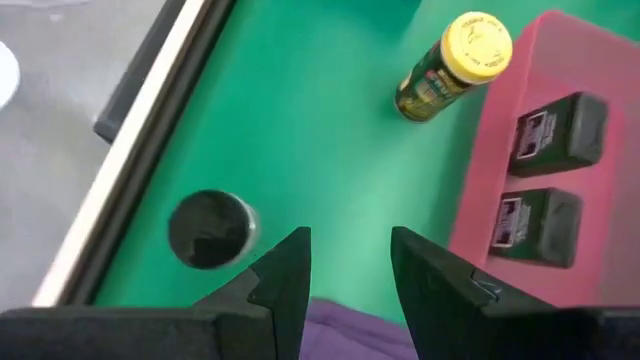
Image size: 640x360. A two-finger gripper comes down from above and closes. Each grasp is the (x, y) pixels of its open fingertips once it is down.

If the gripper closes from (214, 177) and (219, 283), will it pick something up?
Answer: Yes

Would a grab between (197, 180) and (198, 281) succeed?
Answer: Yes

